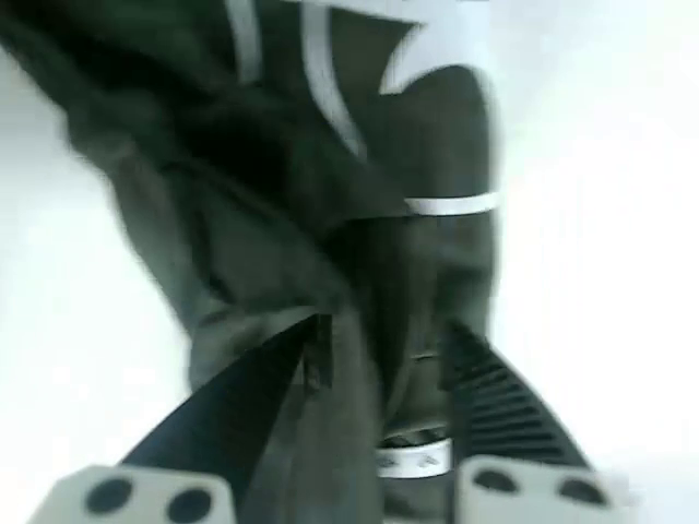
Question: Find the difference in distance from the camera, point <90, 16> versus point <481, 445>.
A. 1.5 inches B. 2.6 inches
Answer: A.

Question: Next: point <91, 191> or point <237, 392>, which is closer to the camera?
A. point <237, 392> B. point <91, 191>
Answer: A.

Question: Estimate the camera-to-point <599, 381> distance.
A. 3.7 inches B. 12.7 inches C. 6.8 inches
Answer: C.

